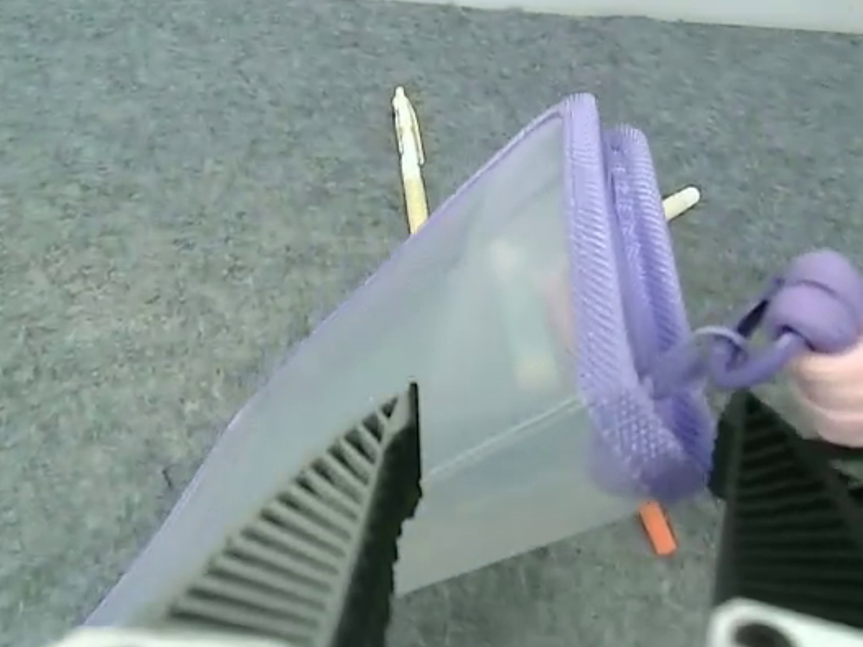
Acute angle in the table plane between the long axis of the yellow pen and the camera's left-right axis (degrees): 83
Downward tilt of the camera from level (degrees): 56
